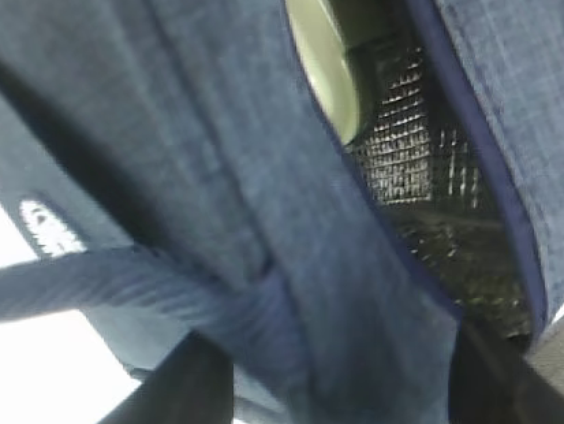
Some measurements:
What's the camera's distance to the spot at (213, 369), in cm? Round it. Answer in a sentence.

The spot at (213, 369) sits 10 cm from the camera.

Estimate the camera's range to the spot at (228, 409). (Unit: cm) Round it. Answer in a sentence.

Relative to the camera, the spot at (228, 409) sits at a depth of 11 cm.

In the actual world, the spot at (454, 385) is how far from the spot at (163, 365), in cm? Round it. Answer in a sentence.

Measured point to point, the spot at (454, 385) and the spot at (163, 365) are 5 cm apart.

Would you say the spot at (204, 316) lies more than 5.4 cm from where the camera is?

Yes

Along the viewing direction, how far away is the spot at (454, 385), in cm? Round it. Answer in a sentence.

The distance between the lens and the spot at (454, 385) is 11 cm.

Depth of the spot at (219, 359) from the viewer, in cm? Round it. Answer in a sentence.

Relative to the camera, the spot at (219, 359) sits at a depth of 11 cm.

